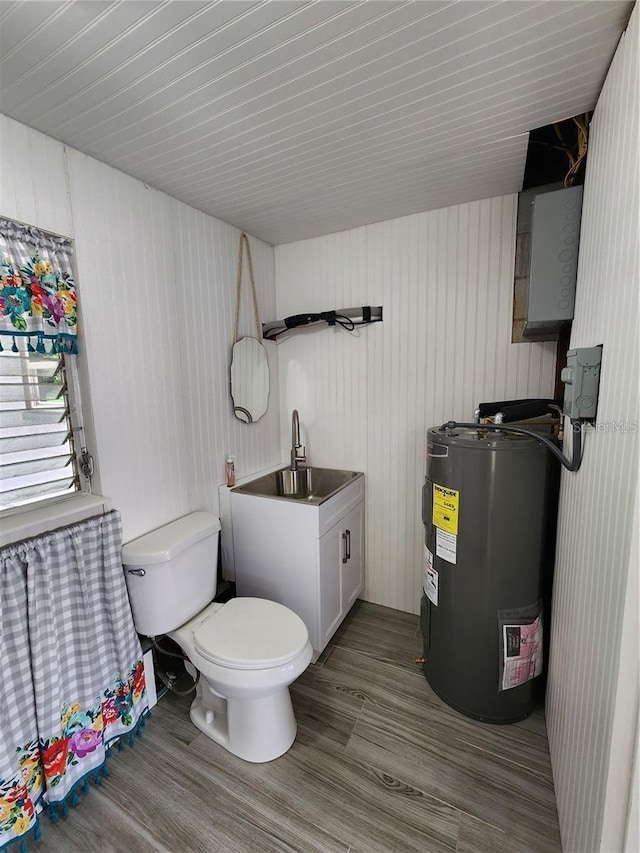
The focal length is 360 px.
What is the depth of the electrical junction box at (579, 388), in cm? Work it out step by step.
Opposite edges: (583, 347), (576, 421)
Real size ≈ 21.4 cm
Size in pixels = √((583 − 576)² + (421 − 347)²) = 74 px
Depth = focal length × real size / size in pixels = 360 × 21.4 / 74 = 104.1 cm
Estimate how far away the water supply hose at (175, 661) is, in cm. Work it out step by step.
Opposite edges: (150, 638), (190, 694)
Real size ≈ 32.2 cm
Size in pixels = √((190 − 150)² + (694 − 638)²) = 69 px
Depth = focal length × real size / size in pixels = 360 × 32.2 / 69 = 168.0 cm
